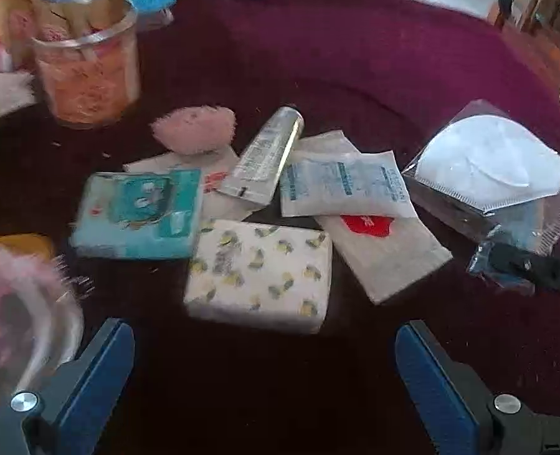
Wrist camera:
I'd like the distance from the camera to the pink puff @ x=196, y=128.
Roughly 25.4 cm from the viewpoint.
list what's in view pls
A cream patterned block-like item, a teal pack, a tube, a pink lump, some pale packets, a white item in clear plastic, and clear containers.
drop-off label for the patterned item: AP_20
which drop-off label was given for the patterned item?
AP_20
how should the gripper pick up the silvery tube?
Close gently across its body so it doesn't get squashed and leak.
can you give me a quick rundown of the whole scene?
A gripper is over a dark maroon surface with a loose cluster of small items in the middle. There are flat packets, a tube and a pink lump there, with clear containers on the left and a white item in clear plastic on the right.
